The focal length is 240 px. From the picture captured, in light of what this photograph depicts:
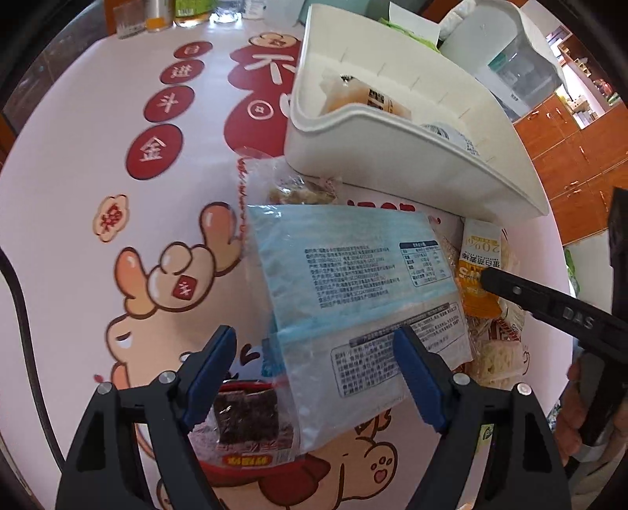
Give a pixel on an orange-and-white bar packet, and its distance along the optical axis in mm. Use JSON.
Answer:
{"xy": [479, 267], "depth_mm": 176}

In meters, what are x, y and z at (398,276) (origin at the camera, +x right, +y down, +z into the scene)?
(0.050, 0.006, 0.133)

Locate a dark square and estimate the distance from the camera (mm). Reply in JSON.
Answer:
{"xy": [243, 428], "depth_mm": 114}

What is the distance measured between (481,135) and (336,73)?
0.247 meters

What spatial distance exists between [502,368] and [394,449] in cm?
13.7

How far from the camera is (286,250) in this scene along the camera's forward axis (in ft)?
0.369

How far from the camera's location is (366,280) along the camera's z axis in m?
0.122

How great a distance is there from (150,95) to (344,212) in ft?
0.802

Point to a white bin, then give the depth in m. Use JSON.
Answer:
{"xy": [412, 165], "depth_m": 0.154}

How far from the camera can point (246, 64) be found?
207 mm

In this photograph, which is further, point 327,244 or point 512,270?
point 512,270

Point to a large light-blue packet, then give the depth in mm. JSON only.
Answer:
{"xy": [345, 275], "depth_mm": 118}

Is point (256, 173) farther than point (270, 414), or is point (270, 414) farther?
point (256, 173)

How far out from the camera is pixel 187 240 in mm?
149

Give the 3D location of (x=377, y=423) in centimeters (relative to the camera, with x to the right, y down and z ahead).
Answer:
(5.1, 12.4, 15.5)

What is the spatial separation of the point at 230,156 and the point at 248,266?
93mm

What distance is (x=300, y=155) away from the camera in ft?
0.521

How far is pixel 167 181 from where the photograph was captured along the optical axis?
15.3 cm

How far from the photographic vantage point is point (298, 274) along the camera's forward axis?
0.358 feet

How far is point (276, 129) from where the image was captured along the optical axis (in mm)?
191

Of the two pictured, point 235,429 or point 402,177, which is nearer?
point 235,429
